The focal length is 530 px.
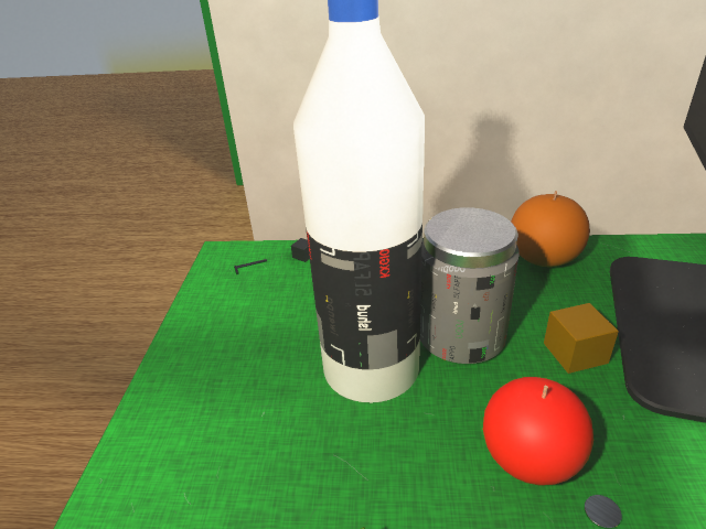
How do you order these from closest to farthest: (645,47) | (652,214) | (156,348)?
1. (156,348)
2. (645,47)
3. (652,214)

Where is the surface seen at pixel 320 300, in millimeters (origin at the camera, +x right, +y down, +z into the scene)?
(-25, 28, 413)

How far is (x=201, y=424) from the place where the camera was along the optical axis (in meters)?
0.44

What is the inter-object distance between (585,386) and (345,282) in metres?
0.23

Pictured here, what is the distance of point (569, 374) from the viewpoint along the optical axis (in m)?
0.47

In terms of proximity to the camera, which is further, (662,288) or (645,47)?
(645,47)

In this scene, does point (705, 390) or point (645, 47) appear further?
point (645, 47)

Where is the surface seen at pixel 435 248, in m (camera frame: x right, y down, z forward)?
(0.066, -0.013, 0.427)

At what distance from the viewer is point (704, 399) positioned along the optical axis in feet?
1.39

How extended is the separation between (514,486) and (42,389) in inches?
66.53

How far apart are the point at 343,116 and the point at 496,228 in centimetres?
18.5

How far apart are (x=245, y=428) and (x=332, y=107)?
270 millimetres

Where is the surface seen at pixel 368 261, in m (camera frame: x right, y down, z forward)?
(0.011, -0.002, 0.367)

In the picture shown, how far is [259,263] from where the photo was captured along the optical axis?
633mm

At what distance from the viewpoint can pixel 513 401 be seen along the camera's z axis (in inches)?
14.31

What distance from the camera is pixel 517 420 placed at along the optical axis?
13.92 inches

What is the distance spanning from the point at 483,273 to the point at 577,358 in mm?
122

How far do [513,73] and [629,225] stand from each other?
1.136ft

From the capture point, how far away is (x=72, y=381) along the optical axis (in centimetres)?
167.4

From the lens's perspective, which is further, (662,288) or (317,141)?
(662,288)

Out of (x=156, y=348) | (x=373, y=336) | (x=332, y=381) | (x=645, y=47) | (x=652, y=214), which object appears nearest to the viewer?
(x=373, y=336)

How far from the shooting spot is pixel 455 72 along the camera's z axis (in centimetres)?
77.6

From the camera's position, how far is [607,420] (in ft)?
1.39
